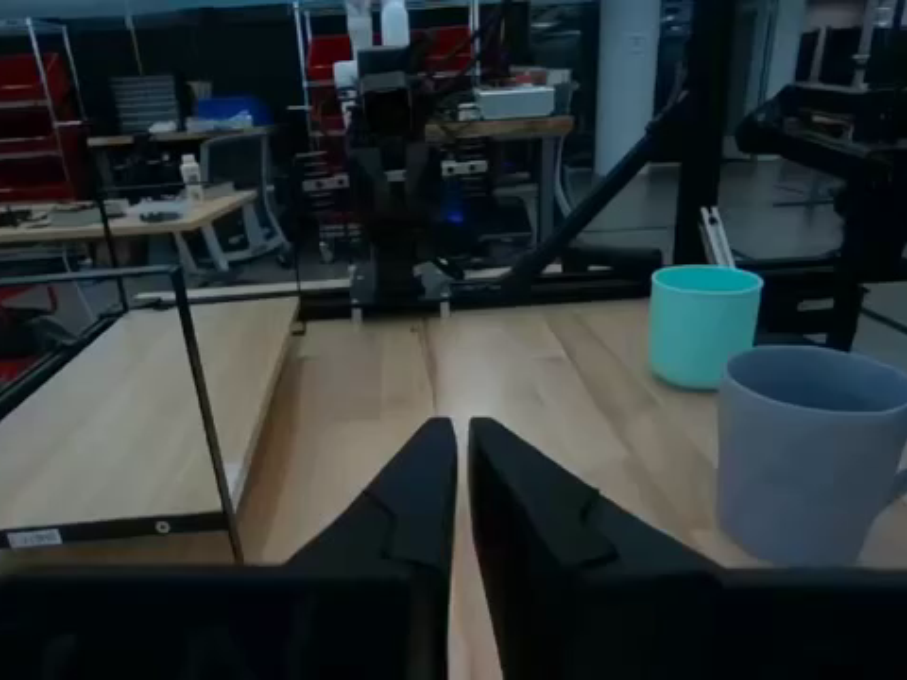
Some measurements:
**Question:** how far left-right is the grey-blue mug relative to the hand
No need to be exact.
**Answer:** 19 cm right

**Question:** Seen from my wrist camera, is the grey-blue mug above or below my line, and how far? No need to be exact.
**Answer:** 9 cm down

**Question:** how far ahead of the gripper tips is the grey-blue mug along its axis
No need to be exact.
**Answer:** 16 cm

